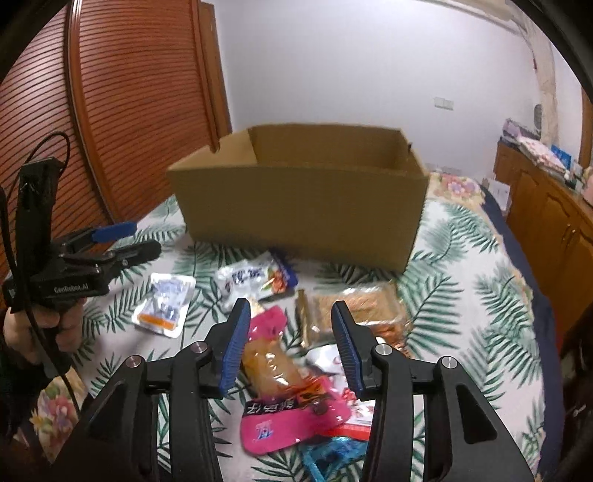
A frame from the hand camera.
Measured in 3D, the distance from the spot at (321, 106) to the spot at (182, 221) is 180.1 centimeters.
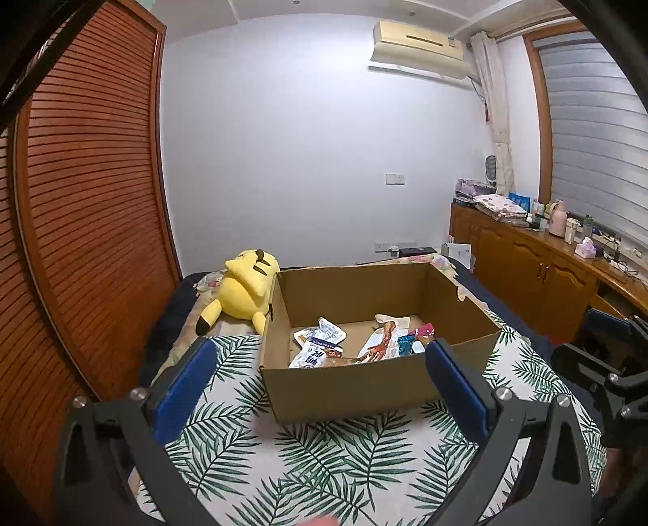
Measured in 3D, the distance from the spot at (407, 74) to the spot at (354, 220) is 142.4 centimeters.
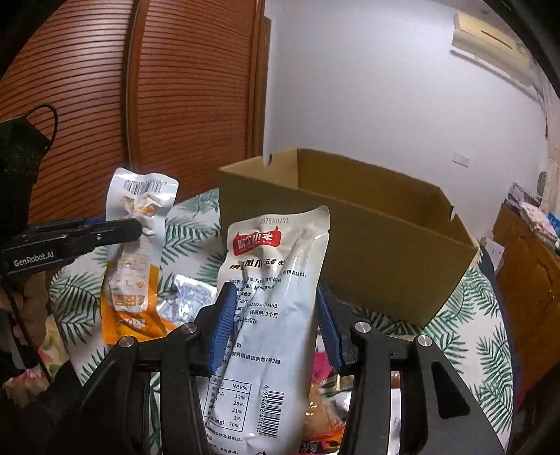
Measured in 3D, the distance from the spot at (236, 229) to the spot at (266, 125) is 227.3 centimeters.
